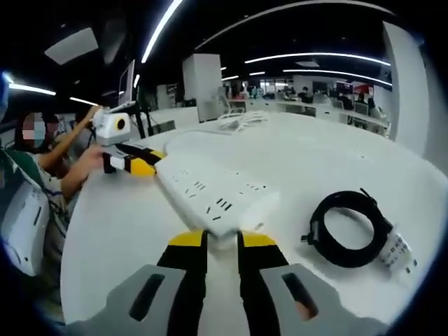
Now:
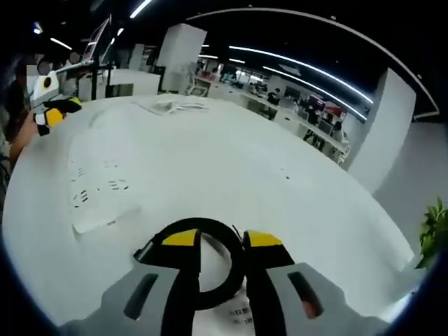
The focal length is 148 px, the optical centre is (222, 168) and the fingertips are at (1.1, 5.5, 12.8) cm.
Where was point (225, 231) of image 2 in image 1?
[360, 199]
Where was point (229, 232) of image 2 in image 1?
[364, 199]
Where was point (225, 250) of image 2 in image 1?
[361, 218]
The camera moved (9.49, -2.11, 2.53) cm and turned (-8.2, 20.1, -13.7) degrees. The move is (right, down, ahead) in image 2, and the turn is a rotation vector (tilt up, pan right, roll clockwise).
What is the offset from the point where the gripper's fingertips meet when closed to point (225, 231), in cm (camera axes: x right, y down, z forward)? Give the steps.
Match in image 1: (360, 199)
Lens distortion: too large to triangulate
Depth ≈ 14.5 cm
Right of the camera ≈ 0.2 cm
Down from the camera ≈ 6.6 cm
Offset = (right, down, depth) - fingertips = (0.2, 6.6, 14.5) - (1.1, 5.5, 12.8) = (-0.9, 1.1, 1.7) cm
Between the fingers? no
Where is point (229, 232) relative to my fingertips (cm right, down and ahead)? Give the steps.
Match in image 1: (364, 199)
Lens distortion: too large to triangulate
Depth ≈ 14.4 cm
Right of the camera ≈ 0.8 cm
Down from the camera ≈ 6.8 cm
Offset = (right, down, depth) - fingertips = (0.8, 6.8, 14.4) - (1.1, 5.5, 12.8) = (-0.3, 1.3, 1.6) cm
Between the fingers? no
